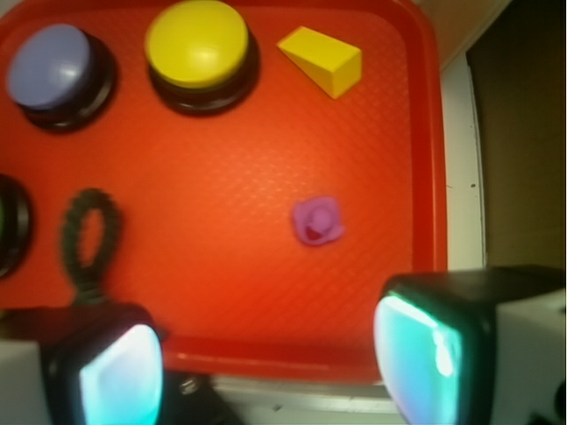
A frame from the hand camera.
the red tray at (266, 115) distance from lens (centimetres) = 25.2
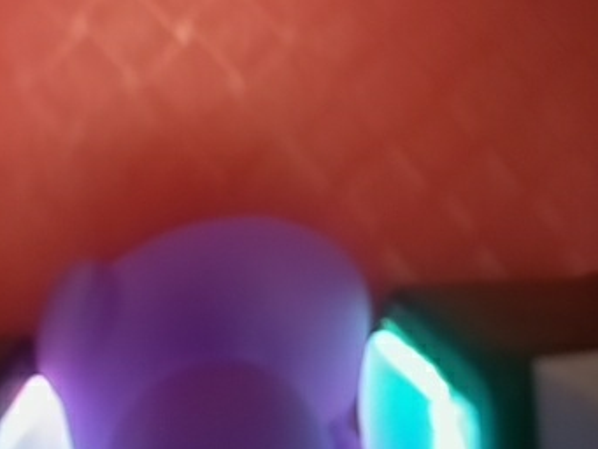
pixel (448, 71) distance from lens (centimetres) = 9.4
